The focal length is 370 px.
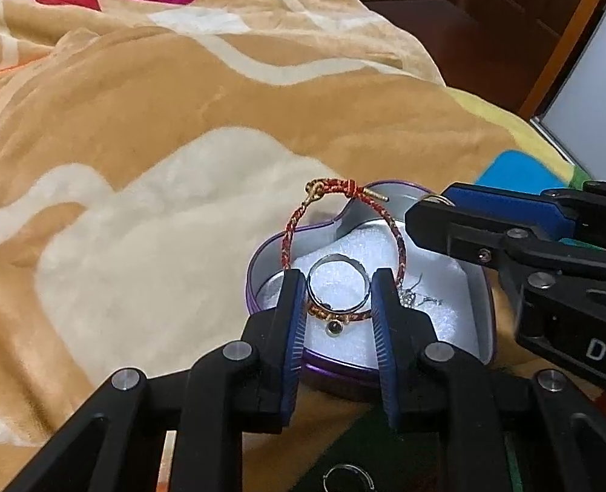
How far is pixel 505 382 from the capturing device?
69mm

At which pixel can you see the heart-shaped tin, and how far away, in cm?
(467,337), 13.4 cm

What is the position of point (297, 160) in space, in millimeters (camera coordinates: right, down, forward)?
(-3, -50, 215)

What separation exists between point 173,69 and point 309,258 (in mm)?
160

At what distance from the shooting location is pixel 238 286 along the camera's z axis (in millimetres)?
174

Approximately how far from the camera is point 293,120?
22.4cm

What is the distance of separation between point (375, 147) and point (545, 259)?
15.2 cm

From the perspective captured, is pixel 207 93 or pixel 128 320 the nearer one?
pixel 128 320

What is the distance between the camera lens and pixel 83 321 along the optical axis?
15.1 cm

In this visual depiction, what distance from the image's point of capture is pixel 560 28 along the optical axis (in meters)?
1.205

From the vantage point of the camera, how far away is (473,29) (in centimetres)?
157.6

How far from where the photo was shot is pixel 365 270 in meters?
0.159

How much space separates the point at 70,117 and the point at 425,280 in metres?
0.220

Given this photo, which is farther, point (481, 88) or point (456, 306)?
point (481, 88)

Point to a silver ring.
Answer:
(338, 285)

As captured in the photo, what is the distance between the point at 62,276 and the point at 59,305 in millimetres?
17

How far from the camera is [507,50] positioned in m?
1.519

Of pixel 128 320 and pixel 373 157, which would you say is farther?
pixel 373 157

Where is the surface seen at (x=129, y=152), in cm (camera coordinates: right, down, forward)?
(-10.0, -4.9, 19.1)

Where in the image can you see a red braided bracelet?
[348, 215]
